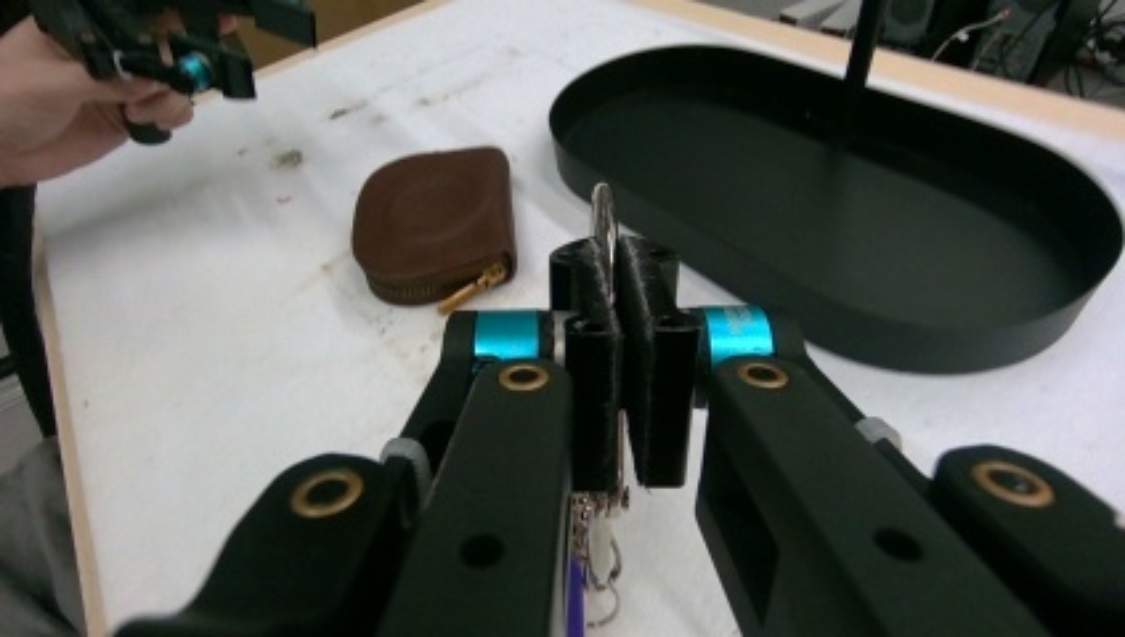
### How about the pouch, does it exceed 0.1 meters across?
nope

